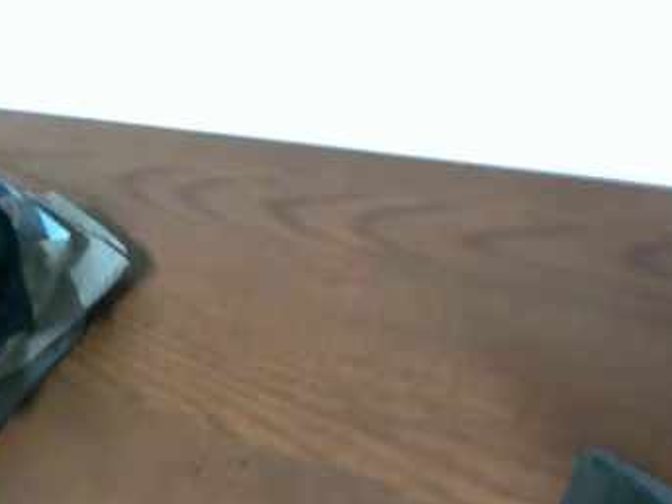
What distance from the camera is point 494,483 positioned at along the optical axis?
0.455 meters

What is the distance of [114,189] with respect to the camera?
0.717 metres

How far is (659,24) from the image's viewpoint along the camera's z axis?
0.522m

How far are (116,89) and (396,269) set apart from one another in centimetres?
43.4

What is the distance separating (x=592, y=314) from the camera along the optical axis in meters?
0.538

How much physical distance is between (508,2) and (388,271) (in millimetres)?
245

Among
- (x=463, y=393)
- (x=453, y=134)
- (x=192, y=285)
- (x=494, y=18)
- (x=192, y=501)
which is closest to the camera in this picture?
(x=192, y=501)

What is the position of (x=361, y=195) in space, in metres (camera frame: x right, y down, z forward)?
(0.024, -0.058, 0.663)

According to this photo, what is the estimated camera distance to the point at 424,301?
56.5cm

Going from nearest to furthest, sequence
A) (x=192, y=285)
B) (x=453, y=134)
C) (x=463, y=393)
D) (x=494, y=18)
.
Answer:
(x=463, y=393) < (x=494, y=18) < (x=192, y=285) < (x=453, y=134)

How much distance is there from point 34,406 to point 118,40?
0.422m

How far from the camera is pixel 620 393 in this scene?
1.611ft

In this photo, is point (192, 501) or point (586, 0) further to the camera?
point (586, 0)

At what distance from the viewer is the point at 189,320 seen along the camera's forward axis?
1.896ft

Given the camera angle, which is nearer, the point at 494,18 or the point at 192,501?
the point at 192,501

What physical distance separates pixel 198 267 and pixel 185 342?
8.9 centimetres

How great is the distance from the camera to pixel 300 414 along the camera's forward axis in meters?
0.503

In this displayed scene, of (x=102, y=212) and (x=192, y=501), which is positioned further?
(x=102, y=212)

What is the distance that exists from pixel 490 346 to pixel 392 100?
0.875 feet

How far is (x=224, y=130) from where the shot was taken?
761mm

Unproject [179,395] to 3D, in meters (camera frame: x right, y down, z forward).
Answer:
(-0.133, 0.122, 0.526)

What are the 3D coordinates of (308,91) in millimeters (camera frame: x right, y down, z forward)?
(-31, -170, 677)

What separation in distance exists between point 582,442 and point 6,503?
439 mm
